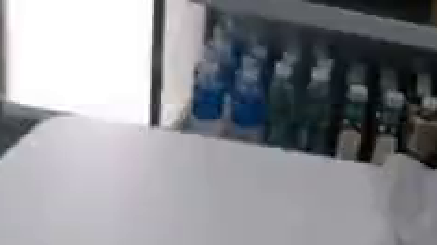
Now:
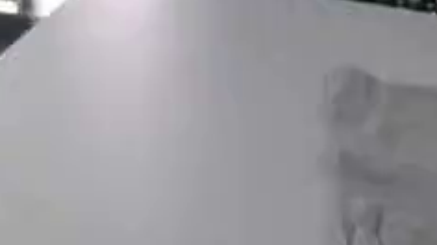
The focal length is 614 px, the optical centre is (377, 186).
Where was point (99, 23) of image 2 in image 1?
[13, 231]
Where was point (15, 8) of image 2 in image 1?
out of view
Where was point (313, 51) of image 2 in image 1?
out of view
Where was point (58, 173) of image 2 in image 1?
out of view
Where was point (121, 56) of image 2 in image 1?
out of view
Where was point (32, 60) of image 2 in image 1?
out of view
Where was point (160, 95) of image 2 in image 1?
out of view
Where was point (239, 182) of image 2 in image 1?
out of view
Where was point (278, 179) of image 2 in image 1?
out of view
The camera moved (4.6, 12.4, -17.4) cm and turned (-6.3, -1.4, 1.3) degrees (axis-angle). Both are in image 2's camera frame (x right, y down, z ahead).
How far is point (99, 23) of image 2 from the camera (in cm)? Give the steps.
Match in image 1: (13, 231)
Lens distortion: too large to triangulate
Depth by eye ≈ 49.3 cm
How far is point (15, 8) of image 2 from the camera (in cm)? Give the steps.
Match in image 1: out of view, so can't triangulate
Depth by eye ≈ 197.1 cm
